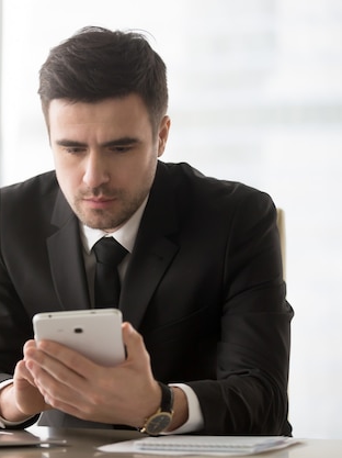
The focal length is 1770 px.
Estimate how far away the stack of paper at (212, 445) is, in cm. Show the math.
Opposite edges: (100, 446), (292, 446)
Physical size ≈ 22.3 cm
Apparent size = 292 − 100 = 192 px
Distance = focal length × physical size / apparent size = 1770 × 22.3 / 192 = 205.6 cm
